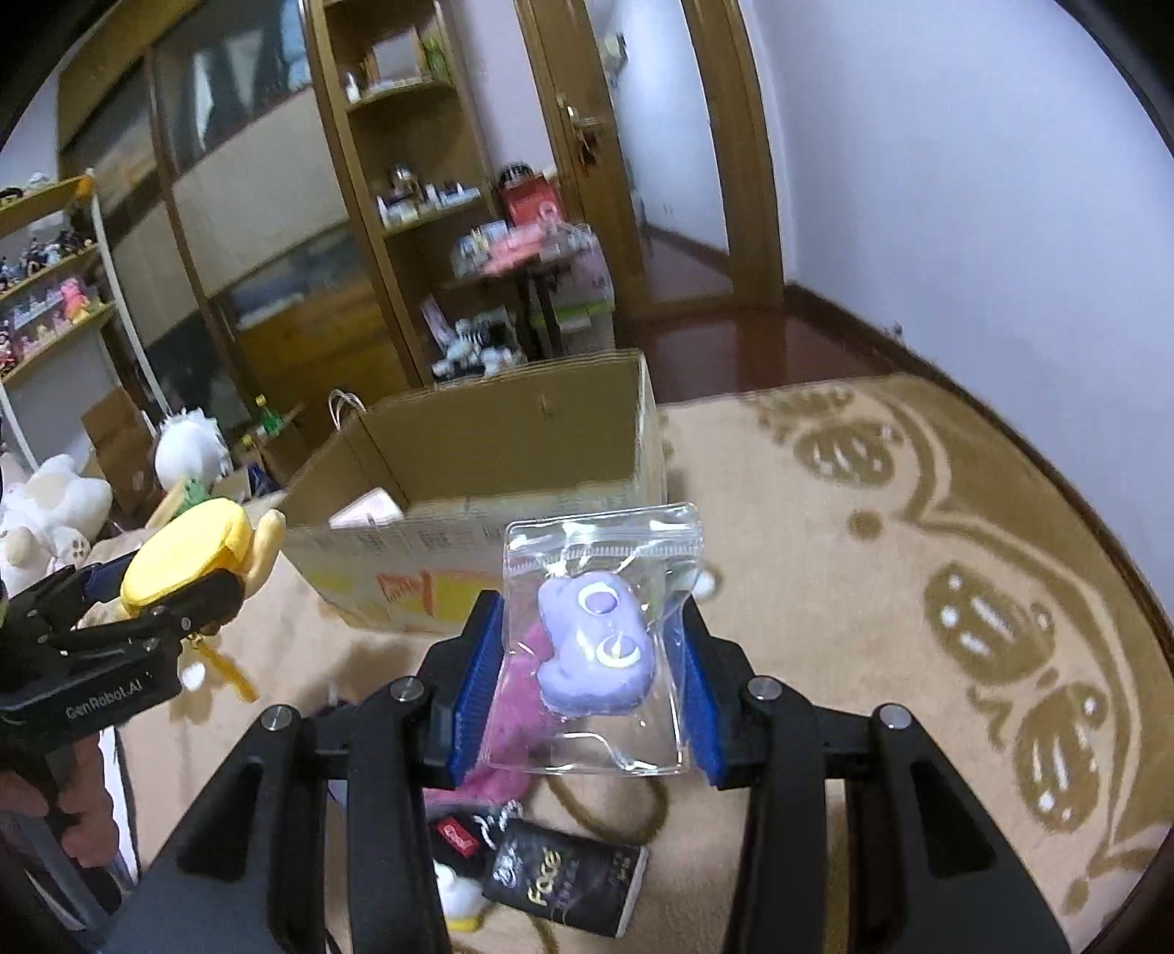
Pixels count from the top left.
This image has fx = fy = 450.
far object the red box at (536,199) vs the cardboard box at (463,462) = The red box.
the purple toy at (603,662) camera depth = 9.8 cm.
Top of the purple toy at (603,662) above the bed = 13.7 cm.
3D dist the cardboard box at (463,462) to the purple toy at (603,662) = 29.1 cm.
